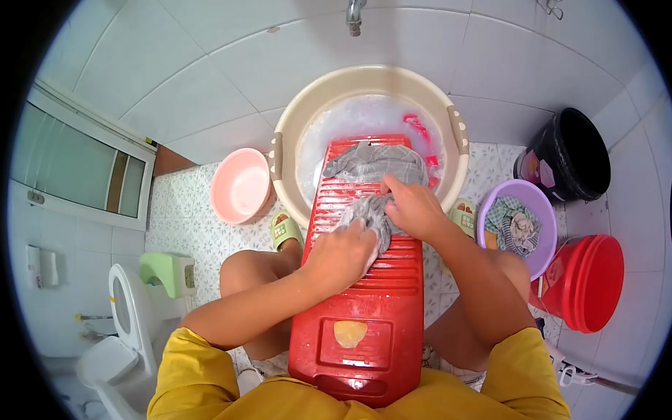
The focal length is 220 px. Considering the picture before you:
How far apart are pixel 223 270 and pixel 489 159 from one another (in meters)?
1.016

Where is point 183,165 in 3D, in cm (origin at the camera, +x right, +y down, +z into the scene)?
(-94.4, -27.2, 112.9)

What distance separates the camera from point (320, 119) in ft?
1.789

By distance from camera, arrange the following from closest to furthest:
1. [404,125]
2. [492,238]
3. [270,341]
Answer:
[270,341] < [404,125] < [492,238]

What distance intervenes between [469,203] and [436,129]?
1.380 feet

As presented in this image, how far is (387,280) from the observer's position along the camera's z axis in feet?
1.026

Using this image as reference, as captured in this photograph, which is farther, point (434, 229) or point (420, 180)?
point (420, 180)

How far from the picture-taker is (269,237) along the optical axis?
0.913 metres

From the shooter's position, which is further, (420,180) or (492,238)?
(492,238)

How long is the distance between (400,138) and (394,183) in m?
0.228

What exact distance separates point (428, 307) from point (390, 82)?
740 millimetres

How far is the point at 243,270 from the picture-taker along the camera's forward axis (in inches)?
15.01

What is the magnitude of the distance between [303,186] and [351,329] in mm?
338

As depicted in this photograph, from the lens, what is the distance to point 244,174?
928 mm

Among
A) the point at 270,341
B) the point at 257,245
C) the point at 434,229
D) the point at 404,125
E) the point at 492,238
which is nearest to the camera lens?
the point at 434,229

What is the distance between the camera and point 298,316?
31.4 cm

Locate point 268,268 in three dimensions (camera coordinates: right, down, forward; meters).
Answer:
(-0.135, 0.115, 0.422)

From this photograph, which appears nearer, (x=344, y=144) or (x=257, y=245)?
(x=344, y=144)

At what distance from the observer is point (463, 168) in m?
0.373

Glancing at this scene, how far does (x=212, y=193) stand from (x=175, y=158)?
575 mm

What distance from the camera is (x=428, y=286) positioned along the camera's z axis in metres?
0.720

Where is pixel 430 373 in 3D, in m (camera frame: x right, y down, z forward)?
(0.161, 0.287, 0.287)

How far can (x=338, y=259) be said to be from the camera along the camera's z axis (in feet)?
0.905
